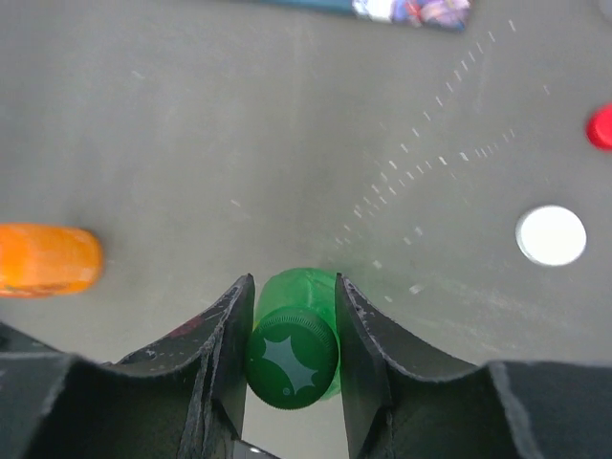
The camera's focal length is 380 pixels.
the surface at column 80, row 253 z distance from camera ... 33.6 centimeters.
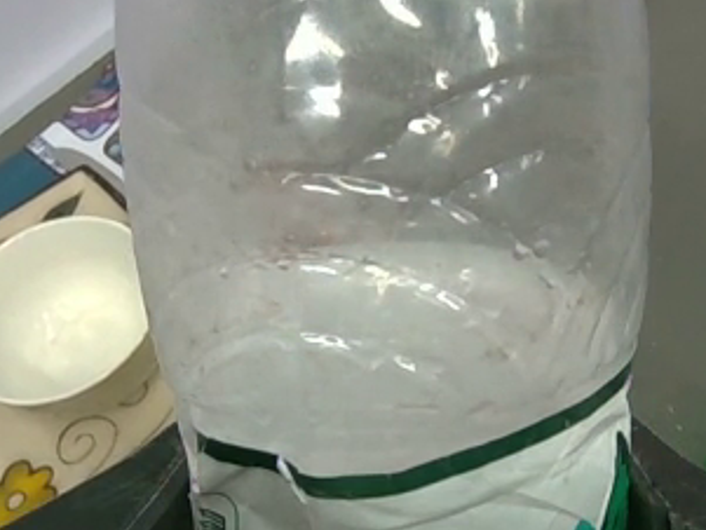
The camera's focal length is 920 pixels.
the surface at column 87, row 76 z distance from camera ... 70.5 centimeters.
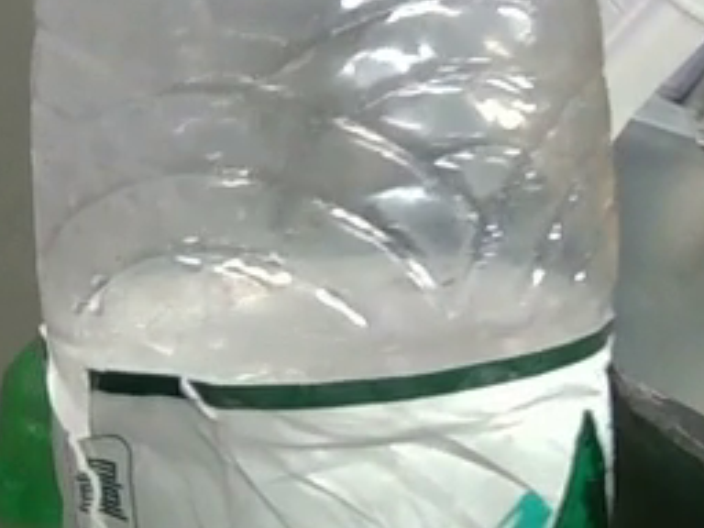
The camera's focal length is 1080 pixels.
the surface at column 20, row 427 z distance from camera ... 42.5 centimeters.
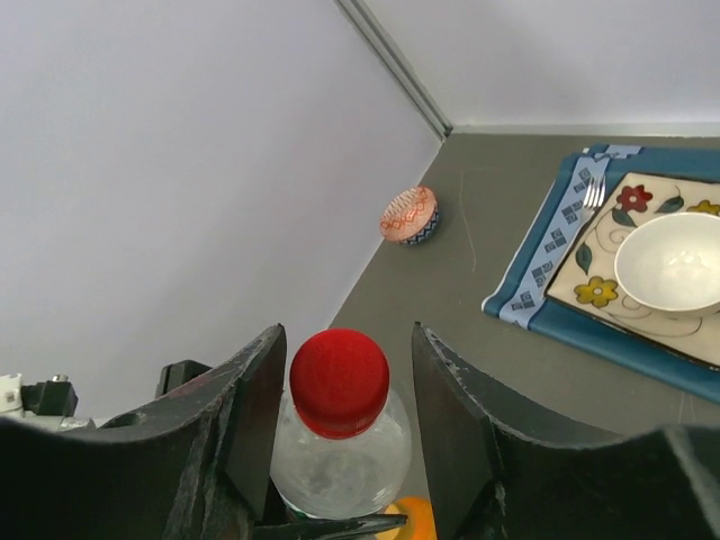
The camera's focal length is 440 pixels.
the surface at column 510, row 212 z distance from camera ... 71.7 centimeters.
